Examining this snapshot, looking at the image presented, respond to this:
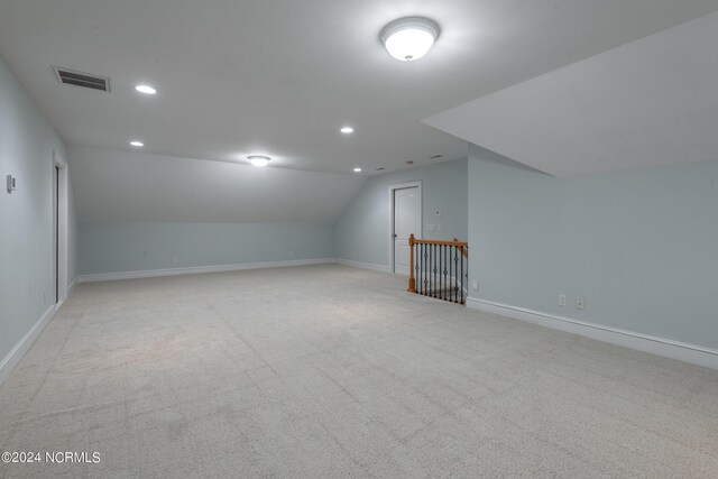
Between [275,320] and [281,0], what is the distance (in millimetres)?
3341

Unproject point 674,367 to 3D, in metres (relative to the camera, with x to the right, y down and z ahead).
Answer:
(2.65, 1.07, 2.88)

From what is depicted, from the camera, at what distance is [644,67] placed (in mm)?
2344

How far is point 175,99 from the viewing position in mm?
3379

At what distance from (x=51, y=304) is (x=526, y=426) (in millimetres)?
5302

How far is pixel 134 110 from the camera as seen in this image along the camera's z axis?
3.72 metres

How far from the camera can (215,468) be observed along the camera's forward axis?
1681 mm

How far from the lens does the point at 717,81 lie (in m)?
2.25

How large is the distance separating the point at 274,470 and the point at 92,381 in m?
1.83

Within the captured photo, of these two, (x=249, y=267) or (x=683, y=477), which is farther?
(x=249, y=267)

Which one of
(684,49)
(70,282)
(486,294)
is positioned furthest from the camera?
(70,282)

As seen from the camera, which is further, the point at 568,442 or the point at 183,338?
the point at 183,338

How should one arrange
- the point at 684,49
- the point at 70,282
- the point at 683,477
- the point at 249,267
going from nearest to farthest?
the point at 683,477, the point at 684,49, the point at 70,282, the point at 249,267

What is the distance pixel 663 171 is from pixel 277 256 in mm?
7972

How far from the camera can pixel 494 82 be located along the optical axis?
288cm

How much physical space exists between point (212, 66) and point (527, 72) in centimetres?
246

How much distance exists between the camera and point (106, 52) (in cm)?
246

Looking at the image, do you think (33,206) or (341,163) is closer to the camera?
(33,206)

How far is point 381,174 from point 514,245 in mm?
4445

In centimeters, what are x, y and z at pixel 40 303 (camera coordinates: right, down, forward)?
(-345, 69, 373)

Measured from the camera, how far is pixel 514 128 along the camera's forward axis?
132 inches

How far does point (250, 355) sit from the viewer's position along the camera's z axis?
3.11 m

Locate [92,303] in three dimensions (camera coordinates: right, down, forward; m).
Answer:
(-3.92, 0.94, 5.05)
